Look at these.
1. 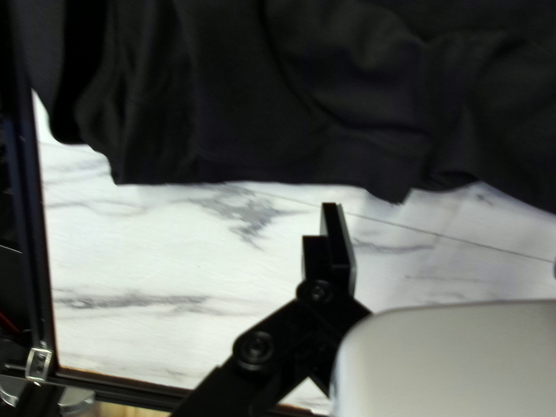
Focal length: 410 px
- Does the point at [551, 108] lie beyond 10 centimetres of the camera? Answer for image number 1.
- Yes.
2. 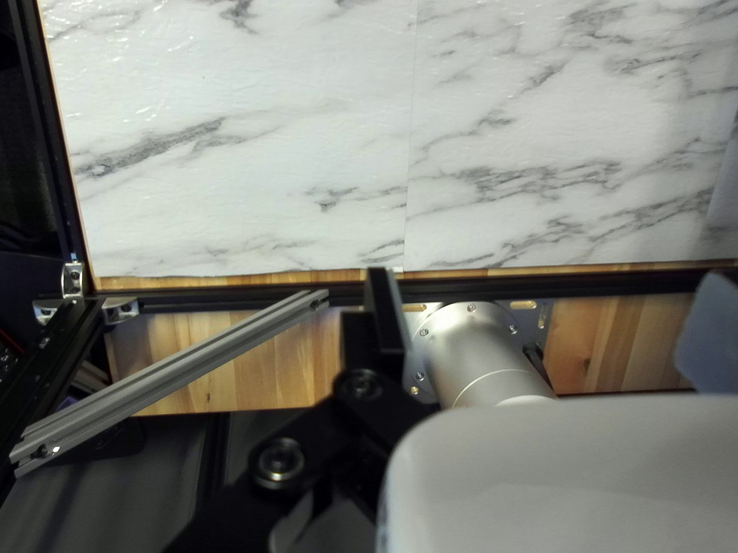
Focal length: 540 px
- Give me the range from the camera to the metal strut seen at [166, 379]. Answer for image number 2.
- Approx. 39.8 centimetres.
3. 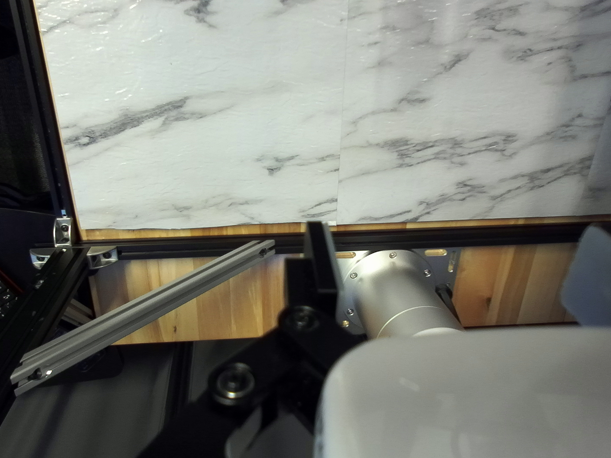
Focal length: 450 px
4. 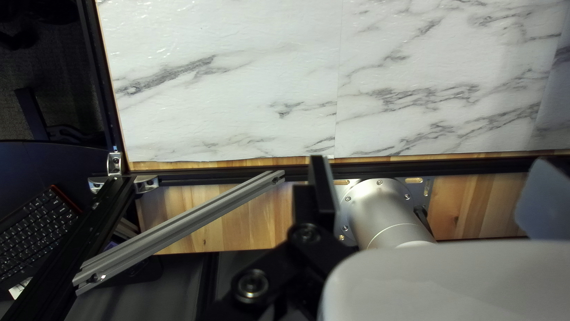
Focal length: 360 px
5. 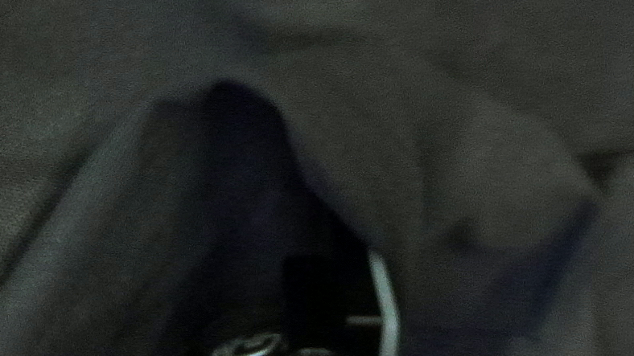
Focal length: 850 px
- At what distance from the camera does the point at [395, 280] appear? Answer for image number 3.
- Approx. 51.9 centimetres.
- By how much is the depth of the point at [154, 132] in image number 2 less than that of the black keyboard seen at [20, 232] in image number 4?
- 29.3 centimetres.
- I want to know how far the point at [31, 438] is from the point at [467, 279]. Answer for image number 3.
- Approx. 84.8 centimetres.
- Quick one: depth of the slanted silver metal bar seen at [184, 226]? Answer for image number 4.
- Approx. 41.4 centimetres.
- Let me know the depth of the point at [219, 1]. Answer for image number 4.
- Approx. 44.8 centimetres.
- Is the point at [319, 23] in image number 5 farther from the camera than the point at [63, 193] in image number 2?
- No.
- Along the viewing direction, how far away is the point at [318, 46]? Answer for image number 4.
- Approx. 48.1 centimetres.
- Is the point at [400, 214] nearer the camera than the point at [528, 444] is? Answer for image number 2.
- No.
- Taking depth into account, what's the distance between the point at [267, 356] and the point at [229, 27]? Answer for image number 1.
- Approx. 16.2 centimetres.
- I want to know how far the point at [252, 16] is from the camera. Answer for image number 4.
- Approx. 45.8 centimetres.
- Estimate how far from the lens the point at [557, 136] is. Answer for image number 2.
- Approx. 52.3 centimetres.
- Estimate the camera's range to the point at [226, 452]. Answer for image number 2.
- Approx. 100.6 centimetres.
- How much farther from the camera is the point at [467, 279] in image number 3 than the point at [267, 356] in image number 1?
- 52.6 centimetres.
